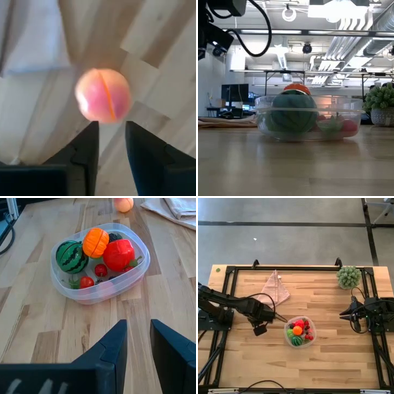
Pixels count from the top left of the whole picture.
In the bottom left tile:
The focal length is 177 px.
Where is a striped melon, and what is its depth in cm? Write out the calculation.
Position in the image: (71, 257)
Opposite edges: (64, 242), (78, 272)
Span in pixels = sqrt((78 - 64)**2 + (272 - 242)**2) = 33 px
Actual span ~ 5.7 cm
Distance = focal length * actual span / span in pixels = 177 * 5.7 / 33 = 30.6 cm
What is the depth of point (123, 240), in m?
0.300
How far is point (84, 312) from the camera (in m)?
0.292
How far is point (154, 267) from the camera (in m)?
0.338
